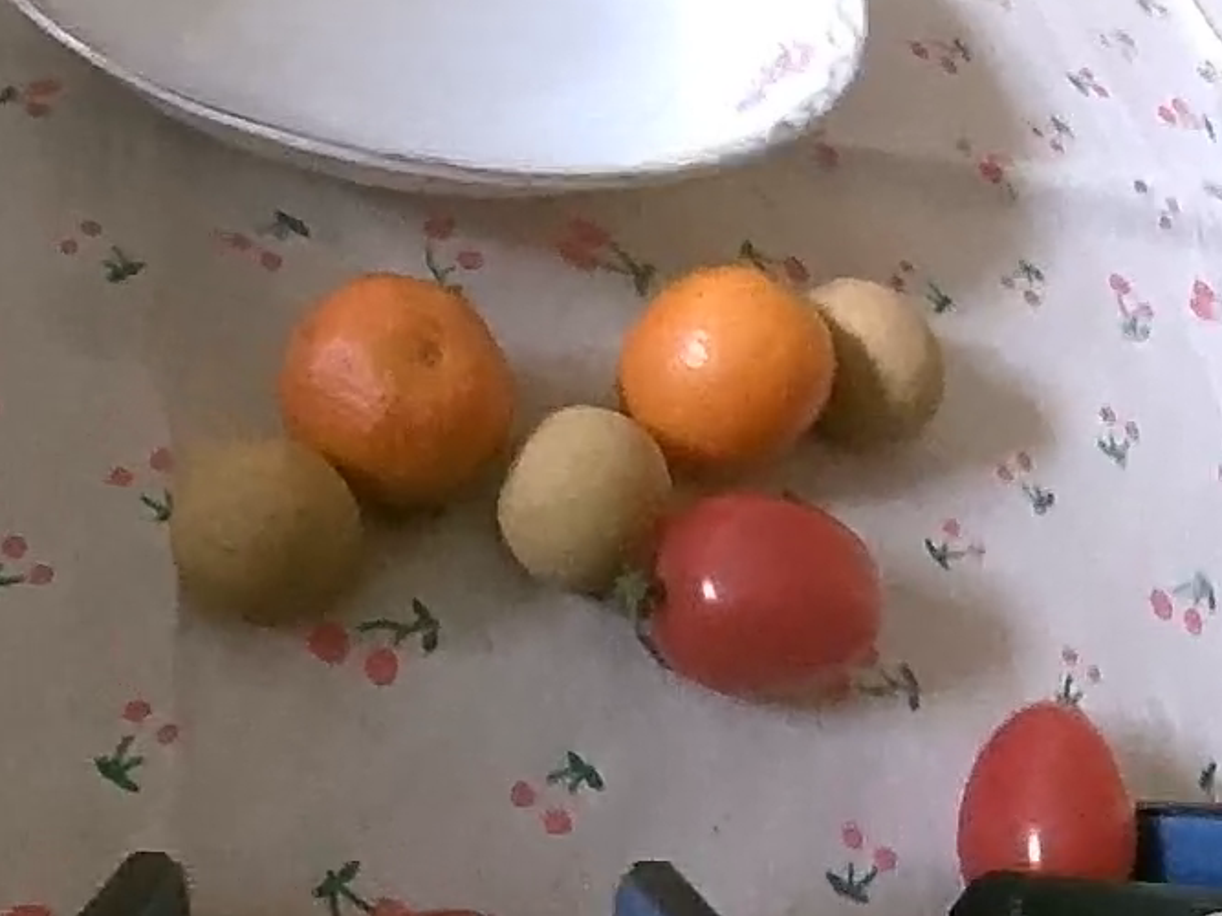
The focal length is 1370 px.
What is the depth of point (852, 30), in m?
0.245
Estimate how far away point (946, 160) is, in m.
0.285
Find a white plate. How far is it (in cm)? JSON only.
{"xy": [653, 10], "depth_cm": 27.8}
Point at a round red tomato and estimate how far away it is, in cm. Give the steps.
Location: (764, 605)
Edges: (759, 696), (774, 495)
Apparent span = sqrt((774 - 759)**2 + (696 - 495)**2) = 202 px
Physical span ~ 2.9 cm
Distance from the camera = focal length * physical span / apparent span = 1370 * 2.9 / 202 = 19.7 cm
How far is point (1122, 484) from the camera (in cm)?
25.0
